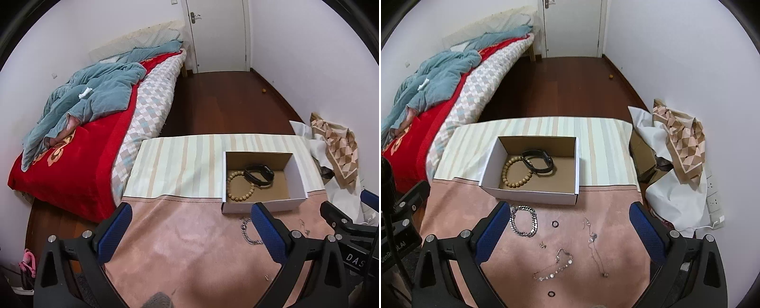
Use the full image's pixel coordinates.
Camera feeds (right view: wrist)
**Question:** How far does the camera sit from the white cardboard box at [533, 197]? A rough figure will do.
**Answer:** 247 millimetres

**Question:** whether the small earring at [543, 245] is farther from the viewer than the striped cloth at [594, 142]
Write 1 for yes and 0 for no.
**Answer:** 0

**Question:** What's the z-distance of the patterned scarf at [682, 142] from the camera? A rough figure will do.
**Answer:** 574 millimetres

